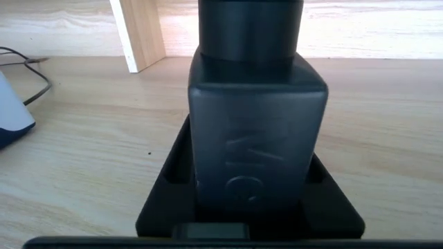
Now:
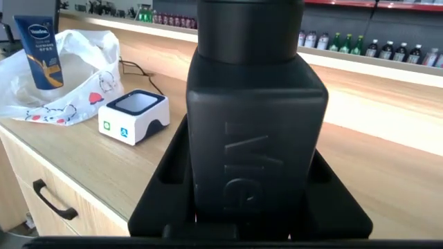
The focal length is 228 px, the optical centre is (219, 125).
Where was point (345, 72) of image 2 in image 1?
out of view
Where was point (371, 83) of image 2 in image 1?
out of view
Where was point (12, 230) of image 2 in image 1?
out of view
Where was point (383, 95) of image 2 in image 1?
out of view
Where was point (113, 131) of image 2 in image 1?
out of view
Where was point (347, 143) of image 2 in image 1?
[354, 77]
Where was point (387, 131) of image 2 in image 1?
[402, 44]
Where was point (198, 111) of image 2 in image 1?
on the gripper
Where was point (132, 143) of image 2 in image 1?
out of view
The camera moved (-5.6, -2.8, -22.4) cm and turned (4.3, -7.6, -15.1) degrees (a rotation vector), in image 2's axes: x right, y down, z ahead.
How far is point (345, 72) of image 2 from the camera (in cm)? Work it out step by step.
In image 1: out of view, so can't triangulate
Estimated depth ≈ 52.9 cm
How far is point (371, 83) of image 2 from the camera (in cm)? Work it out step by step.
In image 1: out of view, so can't triangulate
Estimated depth ≈ 50.8 cm
